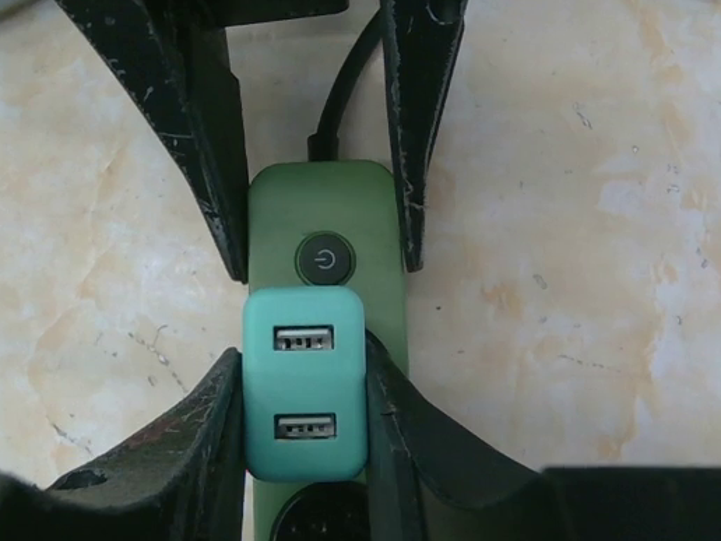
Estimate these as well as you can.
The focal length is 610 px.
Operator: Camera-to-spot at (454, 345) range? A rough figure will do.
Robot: The depth is 21 cm.
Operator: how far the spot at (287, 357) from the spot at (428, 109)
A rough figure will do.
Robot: roughly 7 cm
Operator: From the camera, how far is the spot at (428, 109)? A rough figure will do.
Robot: The depth is 14 cm.
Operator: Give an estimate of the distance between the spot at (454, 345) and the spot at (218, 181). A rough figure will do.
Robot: Approximately 10 cm.
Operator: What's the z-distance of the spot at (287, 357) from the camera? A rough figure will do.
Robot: 12 cm or so.
